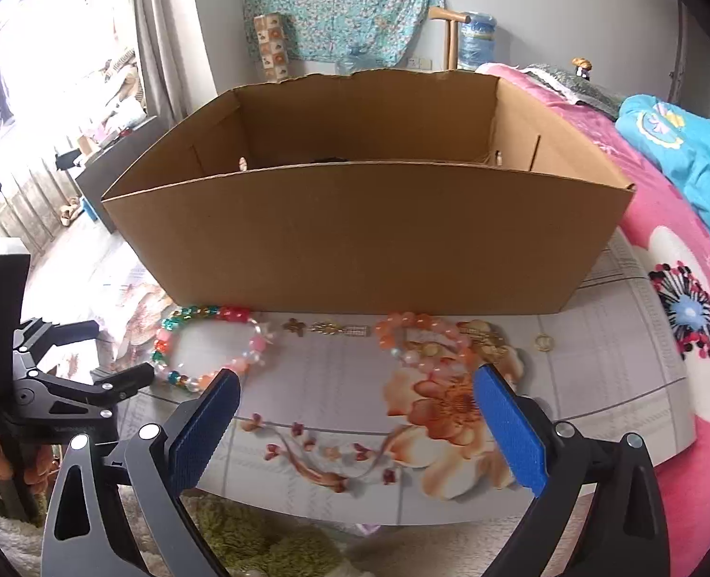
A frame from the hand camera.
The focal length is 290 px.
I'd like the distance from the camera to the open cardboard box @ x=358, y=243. approx. 5.4 inches
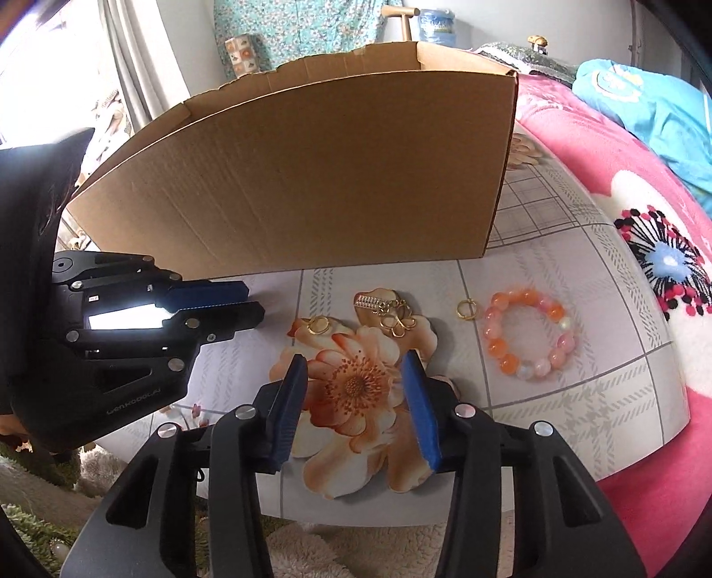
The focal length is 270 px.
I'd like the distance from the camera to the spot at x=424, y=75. approx. 2.8 inches
